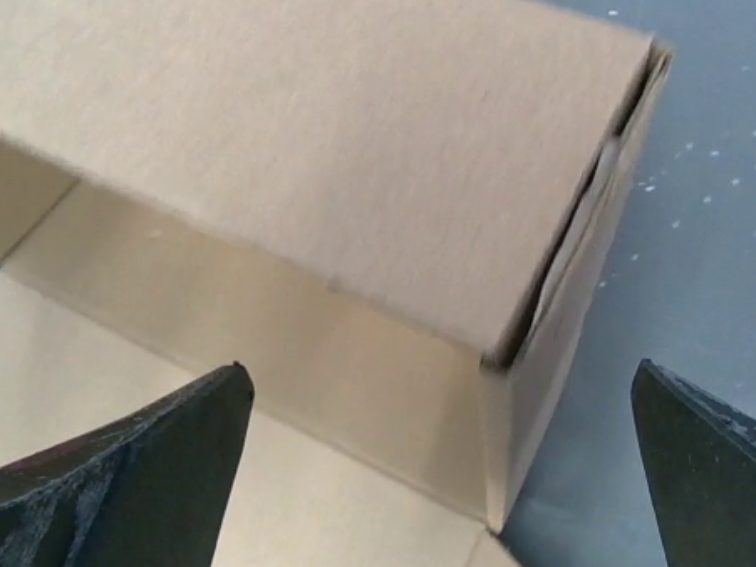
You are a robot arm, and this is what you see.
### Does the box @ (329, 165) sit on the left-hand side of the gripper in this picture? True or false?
true

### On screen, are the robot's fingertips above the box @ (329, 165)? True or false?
false

